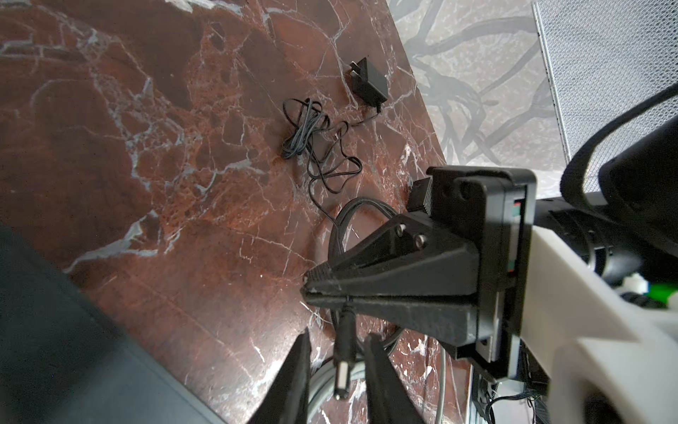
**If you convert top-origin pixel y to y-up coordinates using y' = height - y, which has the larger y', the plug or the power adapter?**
The power adapter

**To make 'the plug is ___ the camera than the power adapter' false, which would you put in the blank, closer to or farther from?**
Farther from

